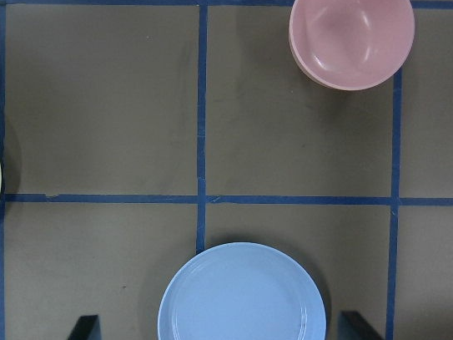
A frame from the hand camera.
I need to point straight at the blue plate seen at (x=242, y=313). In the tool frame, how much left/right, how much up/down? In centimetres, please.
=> 5.5 centimetres right, 13.9 centimetres down.
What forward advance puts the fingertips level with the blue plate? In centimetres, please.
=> 30.6 centimetres.
